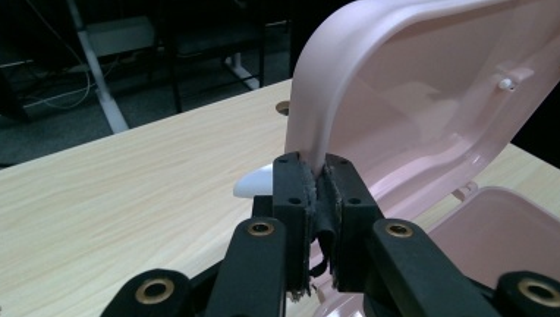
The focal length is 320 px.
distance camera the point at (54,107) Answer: 1.616 m
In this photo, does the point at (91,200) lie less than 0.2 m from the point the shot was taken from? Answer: no
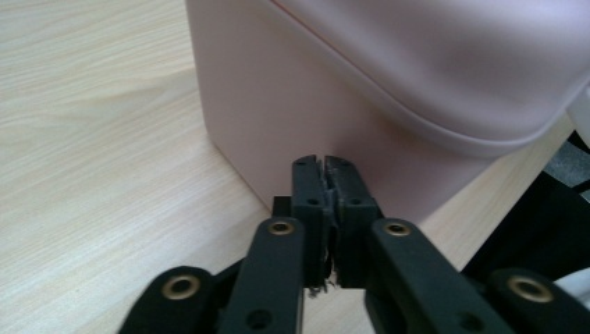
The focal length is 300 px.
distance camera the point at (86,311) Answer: 0.145 m
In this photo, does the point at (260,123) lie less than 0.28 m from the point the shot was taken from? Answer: yes
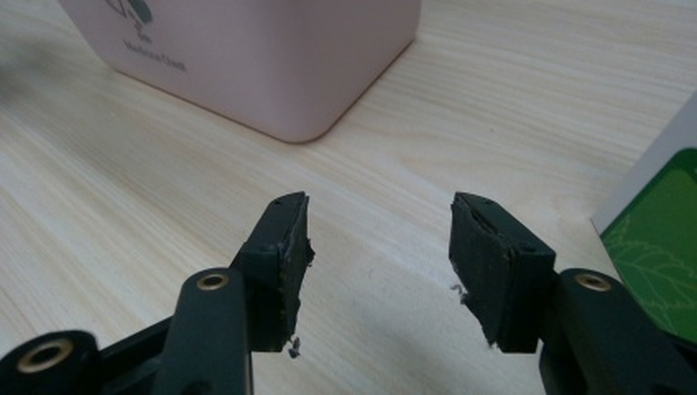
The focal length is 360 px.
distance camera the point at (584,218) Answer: 0.160 m
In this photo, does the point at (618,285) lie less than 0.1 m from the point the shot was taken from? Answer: yes
